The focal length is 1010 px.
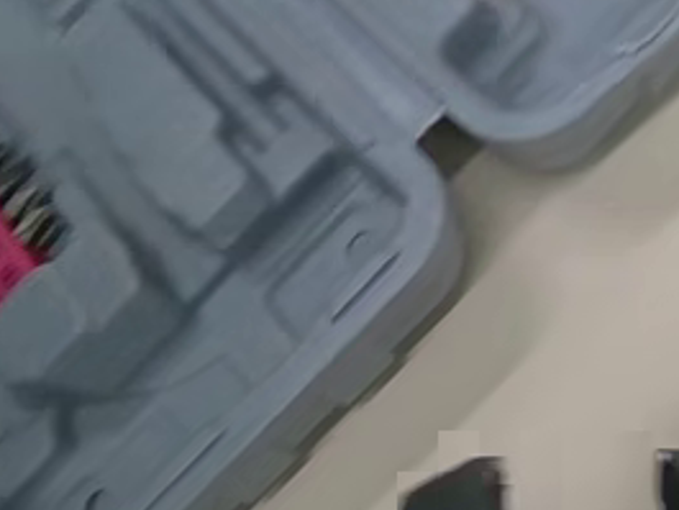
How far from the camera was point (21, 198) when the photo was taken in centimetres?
22.7

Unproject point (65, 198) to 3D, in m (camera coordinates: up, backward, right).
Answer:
(0.011, -0.226, -0.057)

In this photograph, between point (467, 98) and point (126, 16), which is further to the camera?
point (126, 16)

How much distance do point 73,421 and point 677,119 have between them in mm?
134

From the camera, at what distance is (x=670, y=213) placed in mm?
181

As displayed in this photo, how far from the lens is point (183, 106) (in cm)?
21.5

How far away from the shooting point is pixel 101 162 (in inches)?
9.06

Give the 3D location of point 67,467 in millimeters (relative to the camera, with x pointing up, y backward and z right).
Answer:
(-44, -211, -55)

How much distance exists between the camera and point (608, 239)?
0.185m

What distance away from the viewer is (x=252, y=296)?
205mm

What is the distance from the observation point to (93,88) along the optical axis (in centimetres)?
23.0

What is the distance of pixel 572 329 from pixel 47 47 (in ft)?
0.473

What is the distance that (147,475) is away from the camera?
0.201m

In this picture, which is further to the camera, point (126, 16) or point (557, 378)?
point (126, 16)

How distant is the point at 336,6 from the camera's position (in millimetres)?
202

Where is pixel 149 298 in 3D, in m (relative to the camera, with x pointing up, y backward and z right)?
(-0.009, -0.204, -0.036)

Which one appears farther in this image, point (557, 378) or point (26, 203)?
point (26, 203)

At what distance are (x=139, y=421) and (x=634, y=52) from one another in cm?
11.9

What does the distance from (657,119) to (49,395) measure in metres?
0.130

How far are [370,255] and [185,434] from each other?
0.051 meters
